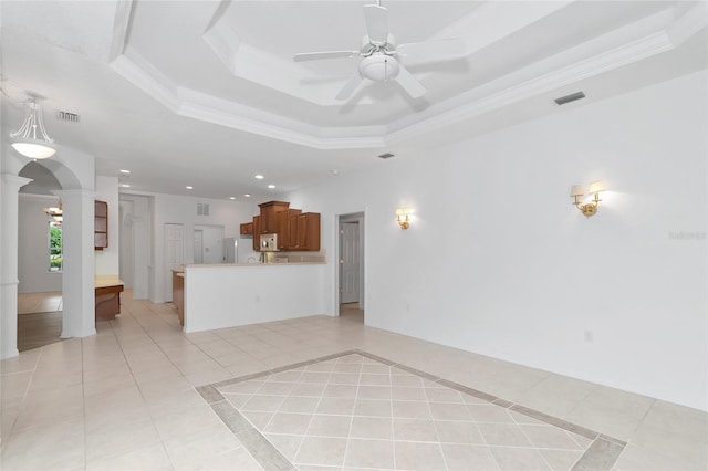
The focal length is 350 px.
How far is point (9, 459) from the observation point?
2.15 meters

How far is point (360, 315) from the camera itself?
706 cm

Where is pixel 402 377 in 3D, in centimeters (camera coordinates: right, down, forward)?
(50, 147, 359)

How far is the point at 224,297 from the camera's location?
5.96m

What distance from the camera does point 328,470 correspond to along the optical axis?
206 cm

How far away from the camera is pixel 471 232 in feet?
15.0

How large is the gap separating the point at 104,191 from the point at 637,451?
27.4ft

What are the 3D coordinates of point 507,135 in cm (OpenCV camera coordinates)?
(186, -121, 420)

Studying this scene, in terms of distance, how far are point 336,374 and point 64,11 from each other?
3.60m

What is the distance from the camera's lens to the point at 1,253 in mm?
4039

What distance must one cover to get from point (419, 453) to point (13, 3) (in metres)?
3.66

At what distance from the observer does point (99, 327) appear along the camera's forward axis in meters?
5.80

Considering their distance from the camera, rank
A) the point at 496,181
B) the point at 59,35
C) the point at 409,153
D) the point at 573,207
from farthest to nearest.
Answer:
the point at 409,153
the point at 496,181
the point at 573,207
the point at 59,35

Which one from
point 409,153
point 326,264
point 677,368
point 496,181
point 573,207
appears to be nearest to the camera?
point 677,368

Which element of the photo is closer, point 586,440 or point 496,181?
point 586,440

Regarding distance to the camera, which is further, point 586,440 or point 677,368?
point 677,368

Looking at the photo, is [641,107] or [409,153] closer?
[641,107]

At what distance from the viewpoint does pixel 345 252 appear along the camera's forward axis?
8.10 metres

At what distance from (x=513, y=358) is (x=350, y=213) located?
12.4 feet

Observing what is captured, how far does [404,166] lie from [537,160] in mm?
2090

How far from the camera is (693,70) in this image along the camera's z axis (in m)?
2.89

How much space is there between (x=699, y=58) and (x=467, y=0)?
1873mm

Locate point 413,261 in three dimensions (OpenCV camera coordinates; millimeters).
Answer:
(920, 404, 5383)
